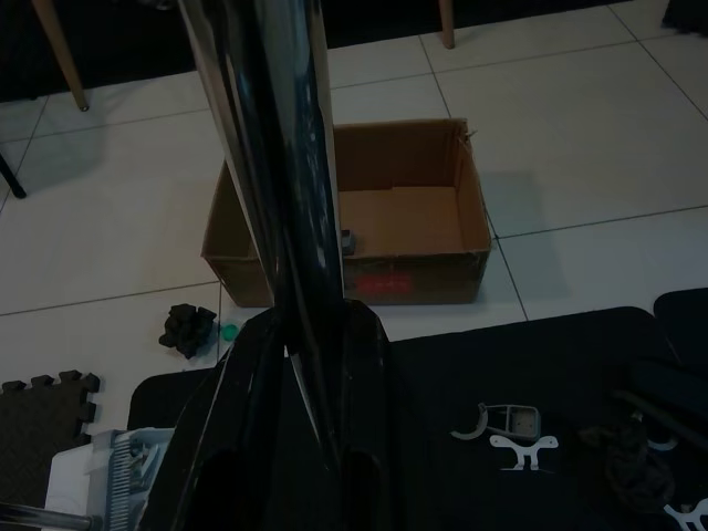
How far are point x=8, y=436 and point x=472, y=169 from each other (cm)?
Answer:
97.0 cm
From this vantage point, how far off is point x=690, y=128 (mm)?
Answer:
1067 mm
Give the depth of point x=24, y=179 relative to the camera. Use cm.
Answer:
117.5 cm
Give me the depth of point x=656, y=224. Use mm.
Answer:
938 mm
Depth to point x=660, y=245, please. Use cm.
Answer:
91.3 cm
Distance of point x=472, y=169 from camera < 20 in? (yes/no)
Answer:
No
